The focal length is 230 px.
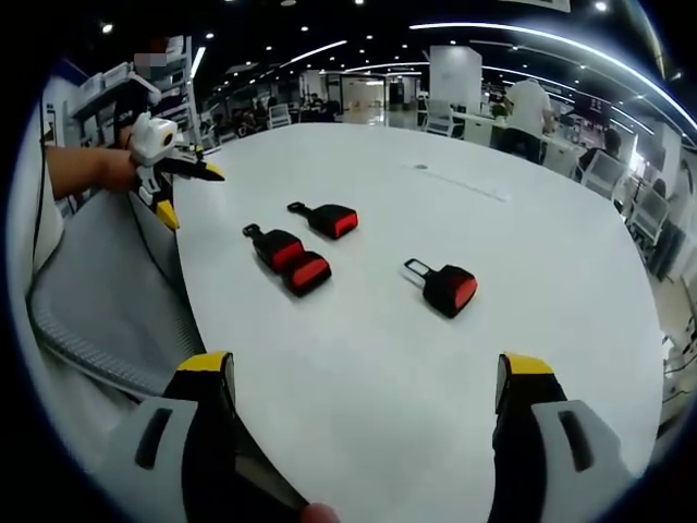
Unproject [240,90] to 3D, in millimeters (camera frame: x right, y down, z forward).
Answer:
(-2890, -4279, 4094)

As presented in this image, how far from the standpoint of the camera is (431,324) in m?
0.24

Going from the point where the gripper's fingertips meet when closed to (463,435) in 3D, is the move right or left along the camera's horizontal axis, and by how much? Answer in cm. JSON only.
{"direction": "right", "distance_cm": 8.7}

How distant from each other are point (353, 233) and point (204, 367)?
32.2cm

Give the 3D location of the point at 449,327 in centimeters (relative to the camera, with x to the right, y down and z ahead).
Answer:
(10.2, 7.2, 23.0)

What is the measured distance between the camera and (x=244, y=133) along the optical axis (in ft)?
12.01

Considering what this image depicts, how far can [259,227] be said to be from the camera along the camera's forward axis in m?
0.41

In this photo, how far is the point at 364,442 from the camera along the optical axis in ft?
0.47

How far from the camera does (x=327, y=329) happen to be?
237 mm

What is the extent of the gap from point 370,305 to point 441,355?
0.10 metres

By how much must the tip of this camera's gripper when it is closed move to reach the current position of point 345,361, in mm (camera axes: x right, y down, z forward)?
(-13, 33, 81)

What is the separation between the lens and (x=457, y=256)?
32.6 centimetres

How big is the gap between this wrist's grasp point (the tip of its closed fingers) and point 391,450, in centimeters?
9.3

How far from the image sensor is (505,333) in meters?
0.21

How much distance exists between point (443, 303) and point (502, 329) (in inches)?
3.18

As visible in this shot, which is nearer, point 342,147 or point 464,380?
point 464,380

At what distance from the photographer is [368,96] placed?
4591 mm

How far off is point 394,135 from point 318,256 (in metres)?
0.97

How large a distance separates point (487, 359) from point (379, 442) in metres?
0.13

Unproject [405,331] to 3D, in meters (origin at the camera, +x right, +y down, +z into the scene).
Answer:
(0.053, 0.073, 0.230)

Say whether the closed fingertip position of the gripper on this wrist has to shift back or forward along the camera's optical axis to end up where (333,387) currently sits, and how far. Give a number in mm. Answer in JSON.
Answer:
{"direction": "forward", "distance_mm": 60}

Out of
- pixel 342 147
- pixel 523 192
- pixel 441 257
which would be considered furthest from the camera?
pixel 342 147

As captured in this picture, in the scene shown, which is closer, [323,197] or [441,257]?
[441,257]

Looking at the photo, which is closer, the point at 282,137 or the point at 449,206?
the point at 449,206

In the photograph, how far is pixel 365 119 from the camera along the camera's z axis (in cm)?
492.0

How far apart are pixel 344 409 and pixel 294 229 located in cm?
30.7

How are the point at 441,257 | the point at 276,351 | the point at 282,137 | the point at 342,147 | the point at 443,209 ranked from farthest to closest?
the point at 282,137
the point at 342,147
the point at 443,209
the point at 441,257
the point at 276,351
